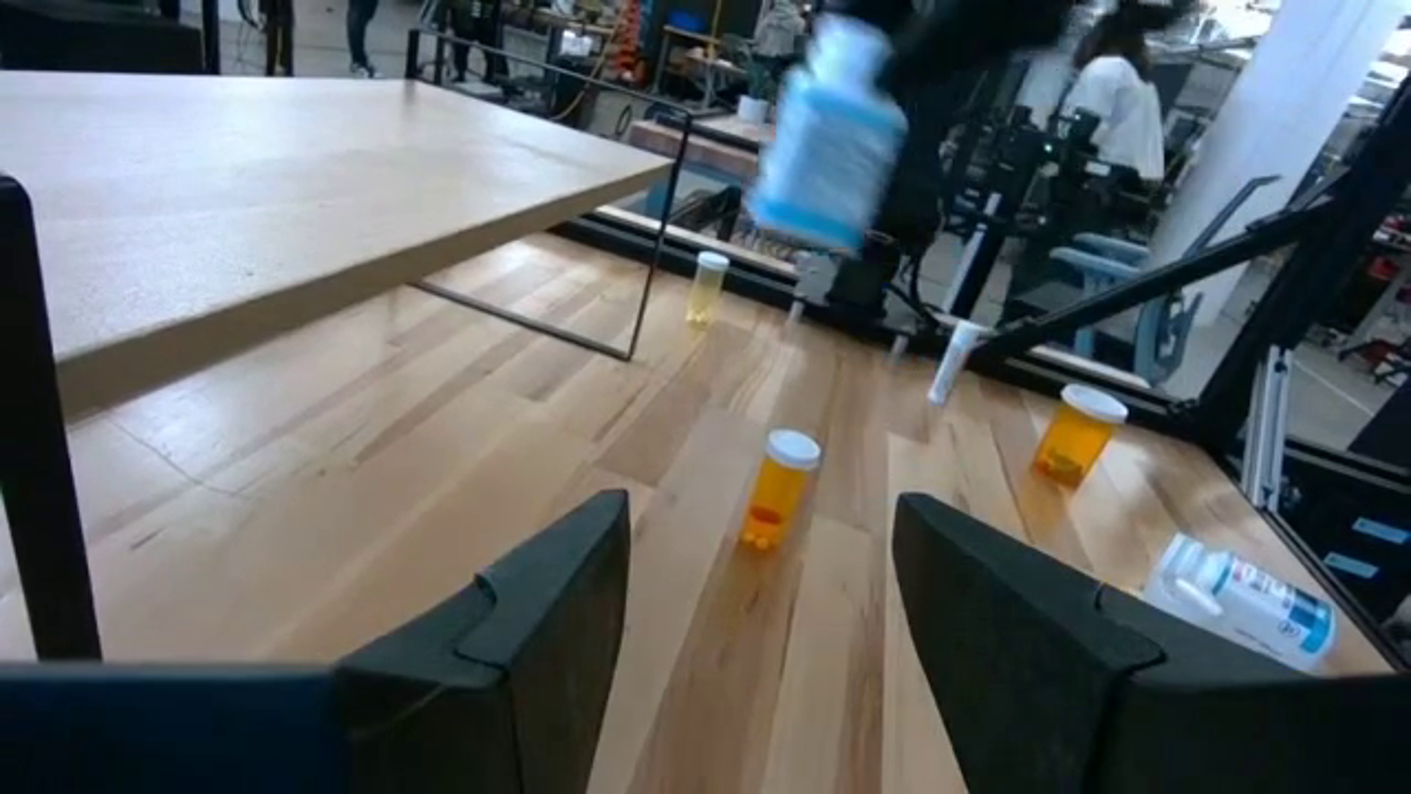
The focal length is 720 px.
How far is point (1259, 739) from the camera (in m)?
0.05
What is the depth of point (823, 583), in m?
0.36
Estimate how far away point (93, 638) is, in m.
0.14
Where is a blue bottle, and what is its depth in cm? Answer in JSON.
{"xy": [830, 157], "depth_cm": 31.3}
